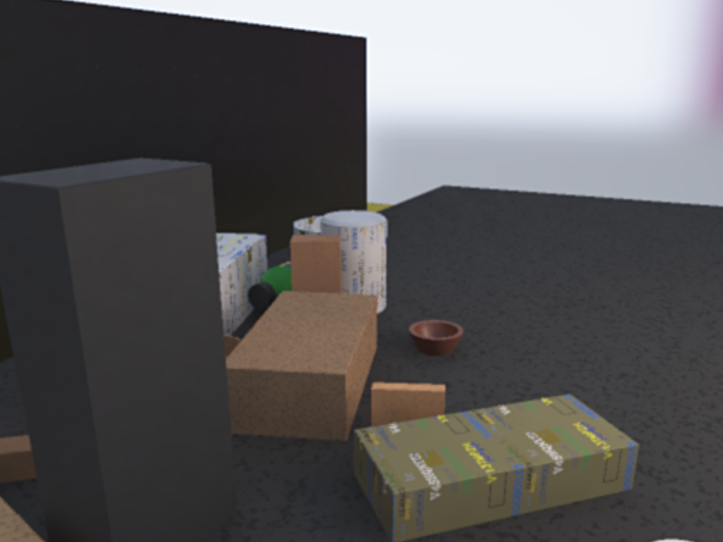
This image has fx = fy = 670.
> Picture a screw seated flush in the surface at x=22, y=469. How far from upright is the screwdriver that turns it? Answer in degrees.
90
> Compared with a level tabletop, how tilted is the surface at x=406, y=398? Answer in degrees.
90
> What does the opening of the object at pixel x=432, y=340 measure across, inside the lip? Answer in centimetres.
4
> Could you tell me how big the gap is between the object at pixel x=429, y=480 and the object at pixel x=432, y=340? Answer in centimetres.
16
